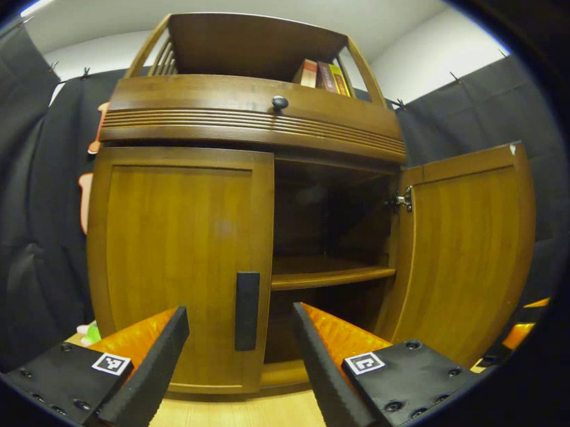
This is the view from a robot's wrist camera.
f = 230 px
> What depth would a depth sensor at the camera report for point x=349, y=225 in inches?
Approximately 24.2 inches.
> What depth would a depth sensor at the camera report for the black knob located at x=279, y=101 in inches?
Approximately 12.3 inches.
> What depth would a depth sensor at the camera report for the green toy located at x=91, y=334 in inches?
Approximately 14.1 inches.
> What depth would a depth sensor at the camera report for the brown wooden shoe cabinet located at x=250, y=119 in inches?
Approximately 12.4 inches.
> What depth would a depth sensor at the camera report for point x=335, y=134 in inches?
Approximately 14.2 inches.
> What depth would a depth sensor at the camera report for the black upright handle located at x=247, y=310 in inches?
Approximately 10.8 inches.
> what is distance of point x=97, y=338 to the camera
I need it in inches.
Roughly 13.9 inches.
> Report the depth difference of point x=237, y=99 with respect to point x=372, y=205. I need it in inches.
Depth difference is -7.9 inches.
